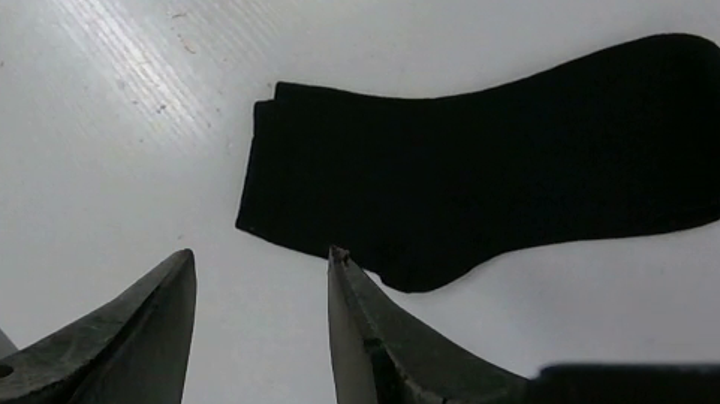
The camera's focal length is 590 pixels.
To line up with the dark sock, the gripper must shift right.
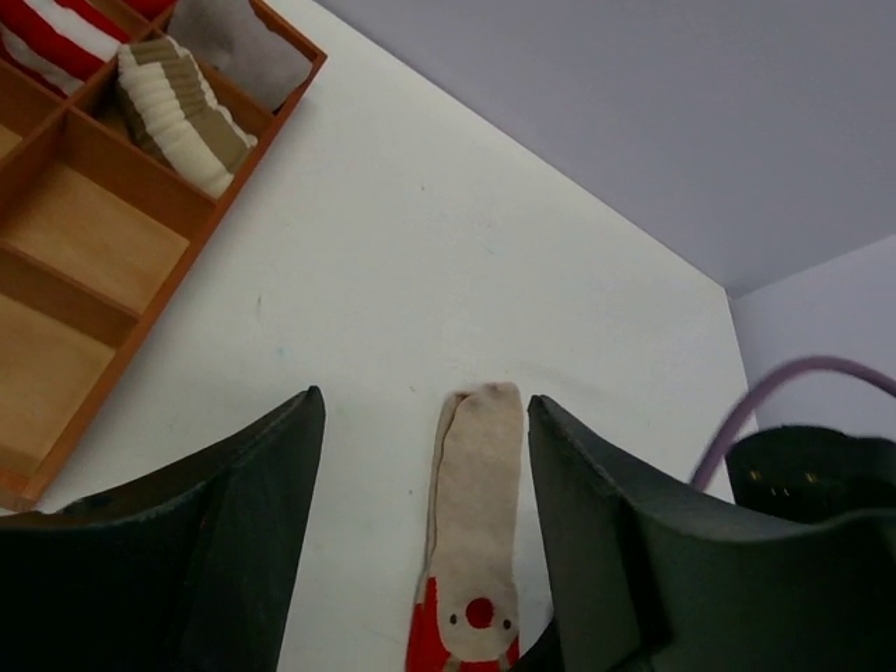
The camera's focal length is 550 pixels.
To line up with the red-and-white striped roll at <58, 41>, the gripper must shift left.
